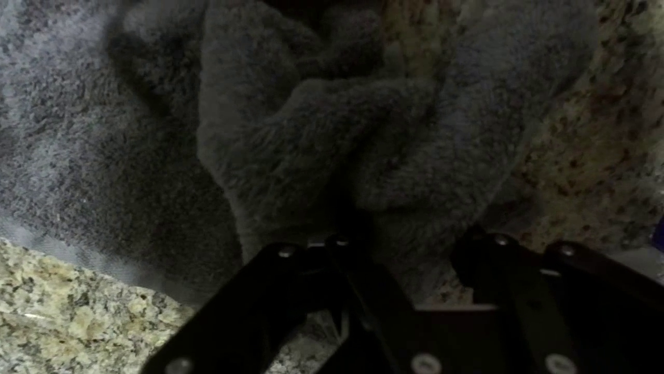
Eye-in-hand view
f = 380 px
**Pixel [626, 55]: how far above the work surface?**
Approx. 0.0cm.

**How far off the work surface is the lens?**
Approx. 20.6cm.

